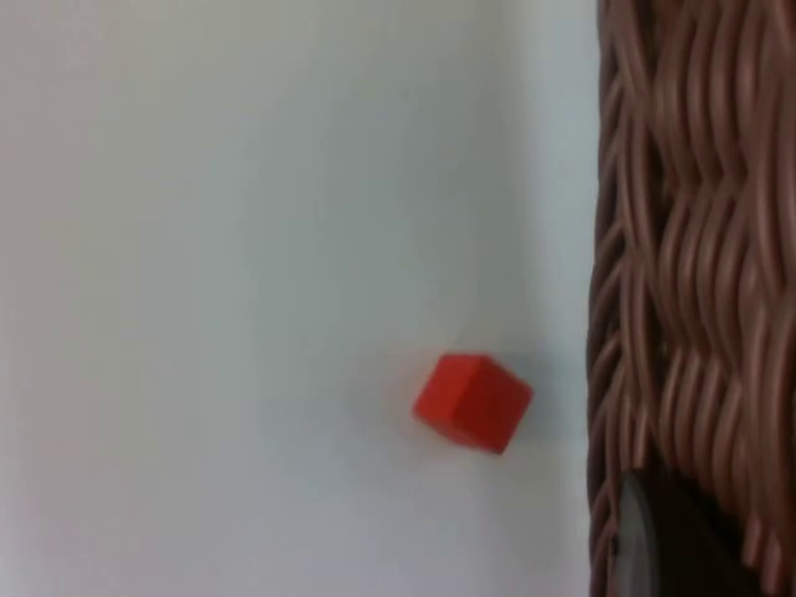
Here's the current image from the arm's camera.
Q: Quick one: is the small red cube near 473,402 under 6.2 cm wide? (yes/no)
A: Yes
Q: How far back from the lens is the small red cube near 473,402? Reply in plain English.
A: The z-distance from the camera to the small red cube near 473,402 is 304 mm.
